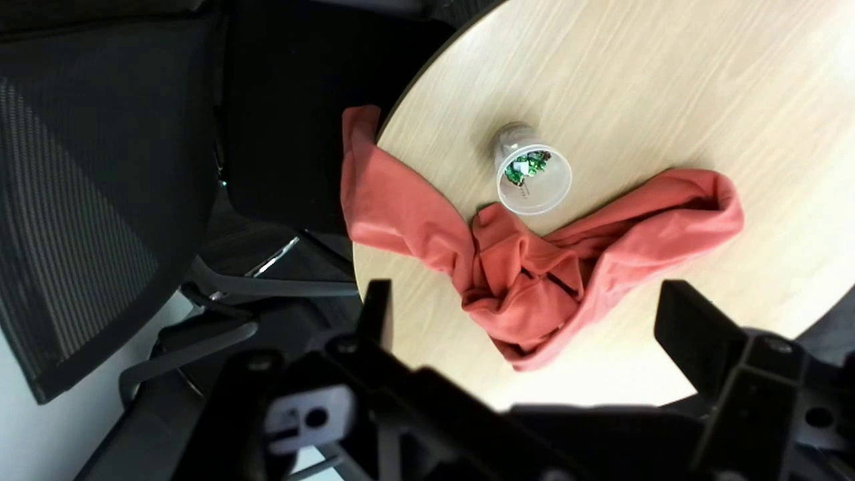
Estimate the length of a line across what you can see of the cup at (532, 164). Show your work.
Actual span ~ 12.0 cm
Endpoints: (529, 125), (537, 215)
Apparent span = sqrt((537 - 529)**2 + (215 - 125)**2) = 90 px
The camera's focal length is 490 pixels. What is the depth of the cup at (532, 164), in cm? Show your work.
Depth = focal length * actual span / apparent span = 490 * 12.0 / 90 = 65.3 cm
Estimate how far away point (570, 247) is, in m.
0.777
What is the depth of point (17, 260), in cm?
53.2
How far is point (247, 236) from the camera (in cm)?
162.7
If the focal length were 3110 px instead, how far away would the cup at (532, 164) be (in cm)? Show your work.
Depth = focal length * actual span / apparent span = 3110 * 12.0 / 90 = 414.7 cm
